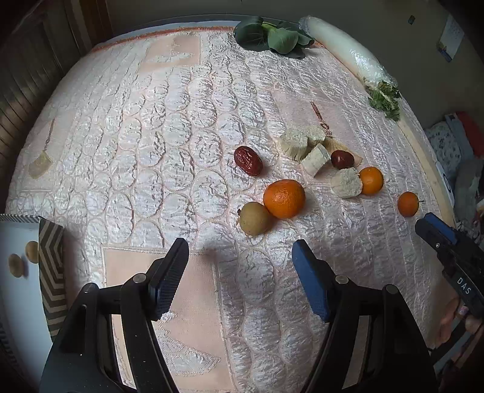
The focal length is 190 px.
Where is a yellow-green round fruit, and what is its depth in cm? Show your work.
Pixel: (256, 219)
Edges: (243, 206), (264, 231)
Apparent size = √((264 - 243)² + (231 - 206)²) = 33 px
Real size ≈ 2.4 cm
Depth = focal length · real size / apparent size = 190 · 2.4 / 33 = 13.8 cm
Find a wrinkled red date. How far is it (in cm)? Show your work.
Pixel: (246, 157)
Edges: (236, 148), (260, 172)
Apparent size = √((260 - 236)² + (172 - 148)²) = 34 px
Real size ≈ 2.8 cm
Depth = focal length · real size / apparent size = 190 · 2.8 / 34 = 15.6 cm
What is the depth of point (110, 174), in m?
0.147
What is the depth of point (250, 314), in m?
0.124
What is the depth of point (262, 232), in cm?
13.7
